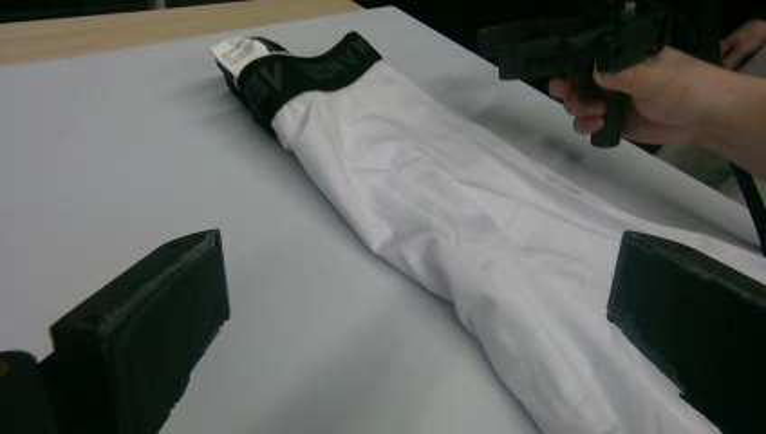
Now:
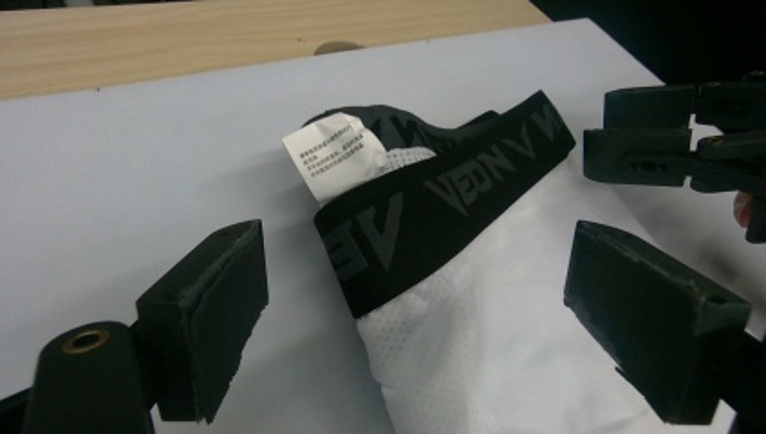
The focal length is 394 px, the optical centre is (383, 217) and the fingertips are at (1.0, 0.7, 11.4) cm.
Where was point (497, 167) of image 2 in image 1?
[336, 68]
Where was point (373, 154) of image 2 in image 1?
[260, 50]
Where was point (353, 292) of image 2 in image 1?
[264, 106]
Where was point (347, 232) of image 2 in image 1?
[256, 78]
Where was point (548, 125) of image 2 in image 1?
[361, 47]
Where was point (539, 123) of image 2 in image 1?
[356, 46]
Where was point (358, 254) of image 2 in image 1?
[263, 86]
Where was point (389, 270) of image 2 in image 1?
[280, 91]
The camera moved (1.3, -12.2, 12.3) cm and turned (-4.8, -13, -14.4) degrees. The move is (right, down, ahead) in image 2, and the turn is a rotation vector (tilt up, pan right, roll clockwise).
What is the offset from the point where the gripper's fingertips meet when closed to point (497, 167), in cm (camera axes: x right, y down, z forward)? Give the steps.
Match in image 1: (336, 68)
Lens distortion: small
Corrected for the turn = (336, 68) rotated by (4.8, 13, 14.4) degrees = (470, 32)
Shift in y = 32 - 167 = -135 px
Pixels from centre = 32 - 217 = -185 px
Depth = (focal length * move down - pixels from centre * move ahead) / shift = (394 * (-12.2) - (-185) * 12.3) / (-135) = (-4806.8 - (-2275.5)) / (-135) = -2531.3 / (-135) = 18.8 cm
Right of the camera = (x - centre x) * depth / focal length = (497 - 383) * 18.8 / 394 = 5.4 cm
Down from the camera = (y - centre y) * depth / focal length = (167 - 217) * 18.8 / 394 = -2.4 cm
From the fingertips = (right, down, depth) - fingertips = (5.4, -2.4, 18.8) - (1.0, 0.7, 11.4) = (4.4, -3.1, 7.4) cm
Is that point where the fingertips would close? no
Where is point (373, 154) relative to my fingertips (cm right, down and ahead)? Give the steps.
Match in image 1: (260, 50)
Lens distortion: small
Corrected for the turn = (260, 50) rotated by (4.8, 13, 14.4) degrees = (398, 1)
Shift in y = 1 - 154 = -153 px
Pixels from centre = 1 - 217 = -216 px
Depth = (focal length * move down - pixels from centre * move ahead) / shift = (394 * (-12.2) - (-216) * 12.3) / (-153) = (-4806.8 - (-2656.8)) / (-153) = -2150 / (-153) = 14.1 cm
Right of the camera = (x - centre x) * depth / focal length = (373 - 383) * 14.1 / 394 = -0.4 cm
Down from the camera = (y - centre y) * depth / focal length = (154 - 217) * 14.1 / 394 = -2.3 cm
From the fingertips = (right, down, depth) - fingertips = (-0.4, -2.3, 14.1) - (1.0, 0.7, 11.4) = (-1.4, -3.0, 2.7) cm
Is that point where the fingertips would close? no
